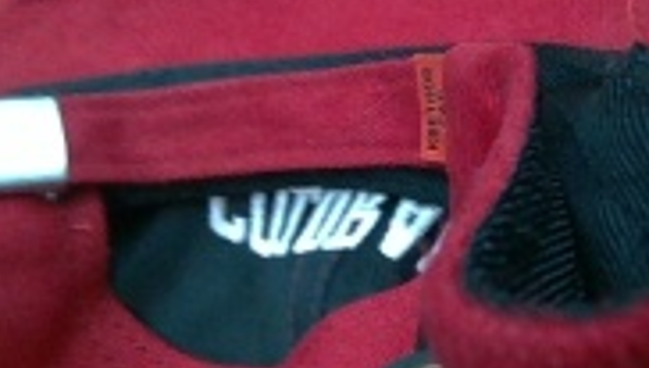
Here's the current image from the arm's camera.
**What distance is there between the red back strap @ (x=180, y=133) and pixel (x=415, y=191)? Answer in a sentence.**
A string stretched from the red back strap @ (x=180, y=133) to pixel (x=415, y=191) would measure 5.4 cm.

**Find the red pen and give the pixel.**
I don't see the red pen anywhere in the frame.

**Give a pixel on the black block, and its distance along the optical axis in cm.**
No black block in view, so I can't say.

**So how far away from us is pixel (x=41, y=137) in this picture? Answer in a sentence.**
The depth of pixel (x=41, y=137) is 18.2 cm.

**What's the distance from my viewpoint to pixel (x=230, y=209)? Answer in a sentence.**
The camera is separated from pixel (x=230, y=209) by 18.3 cm.

